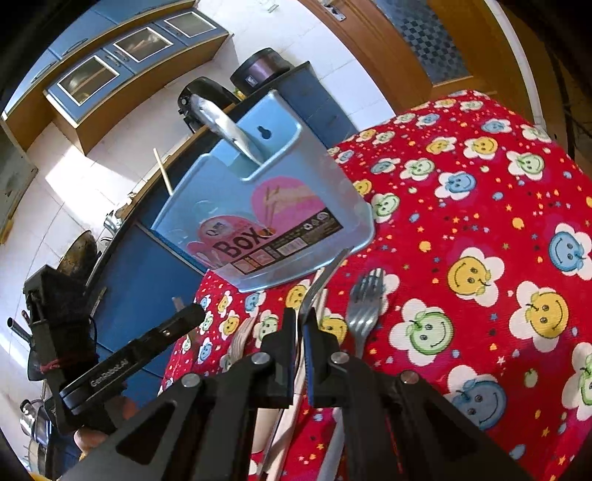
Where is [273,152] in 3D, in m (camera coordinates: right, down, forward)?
(-0.021, -0.095, 0.192)

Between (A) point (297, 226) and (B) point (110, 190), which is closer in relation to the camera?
(A) point (297, 226)

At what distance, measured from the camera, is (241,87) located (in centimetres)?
99.6

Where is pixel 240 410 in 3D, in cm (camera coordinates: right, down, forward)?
(-1.7, 4.5, 5.5)

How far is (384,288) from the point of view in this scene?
14.9cm

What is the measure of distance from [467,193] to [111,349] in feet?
2.730

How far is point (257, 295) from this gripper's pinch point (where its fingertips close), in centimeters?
13.6

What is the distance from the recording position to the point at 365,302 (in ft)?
0.495

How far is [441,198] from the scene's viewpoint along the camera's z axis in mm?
154

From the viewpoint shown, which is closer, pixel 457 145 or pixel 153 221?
pixel 457 145

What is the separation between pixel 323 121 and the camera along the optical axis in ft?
3.520

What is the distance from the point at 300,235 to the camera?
0.186m

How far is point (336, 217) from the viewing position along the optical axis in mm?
172

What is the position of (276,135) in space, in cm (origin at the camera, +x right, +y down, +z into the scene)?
(-1.8, -10.6, 17.9)

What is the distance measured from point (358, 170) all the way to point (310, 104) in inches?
40.29

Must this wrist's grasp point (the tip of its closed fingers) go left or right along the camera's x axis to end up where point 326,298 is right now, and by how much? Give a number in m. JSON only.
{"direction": "right", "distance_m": 0.023}

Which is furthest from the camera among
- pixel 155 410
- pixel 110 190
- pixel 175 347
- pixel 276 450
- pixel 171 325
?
pixel 110 190

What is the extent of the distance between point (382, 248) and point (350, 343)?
0.256 feet

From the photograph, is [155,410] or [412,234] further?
[412,234]

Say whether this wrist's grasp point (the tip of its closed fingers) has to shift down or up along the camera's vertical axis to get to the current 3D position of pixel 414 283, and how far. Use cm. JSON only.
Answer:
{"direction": "up", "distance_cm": 1.9}

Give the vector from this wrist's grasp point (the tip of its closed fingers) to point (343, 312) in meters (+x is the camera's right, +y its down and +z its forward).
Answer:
(0.034, 0.005, 0.034)

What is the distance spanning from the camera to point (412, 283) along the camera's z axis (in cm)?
13.6

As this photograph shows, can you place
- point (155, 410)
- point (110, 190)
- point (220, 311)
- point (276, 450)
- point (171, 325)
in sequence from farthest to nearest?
point (110, 190)
point (220, 311)
point (171, 325)
point (276, 450)
point (155, 410)

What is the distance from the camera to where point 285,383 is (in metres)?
0.073

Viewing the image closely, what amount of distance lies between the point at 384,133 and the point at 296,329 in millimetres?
318

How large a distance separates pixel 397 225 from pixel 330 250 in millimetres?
62

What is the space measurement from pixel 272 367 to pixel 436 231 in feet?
0.470
